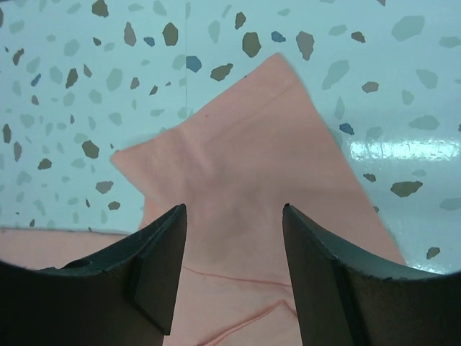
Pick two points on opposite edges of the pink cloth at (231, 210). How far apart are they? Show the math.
Real size ≈ 18.8 cm
Opposite edges: (181, 124), (297, 323)
Size in pixels = √((297 - 181)² + (323 - 124)²) = 230 px
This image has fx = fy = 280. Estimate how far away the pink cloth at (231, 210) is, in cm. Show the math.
Depth = focal length × real size / size in pixels = 280 × 18.8 / 230 = 22.9 cm
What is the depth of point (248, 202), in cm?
22.8
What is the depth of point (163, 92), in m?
0.241
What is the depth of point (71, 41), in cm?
26.4
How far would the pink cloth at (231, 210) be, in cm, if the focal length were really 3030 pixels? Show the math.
Depth = focal length × real size / size in pixels = 3030 × 18.8 / 230 = 247.7 cm
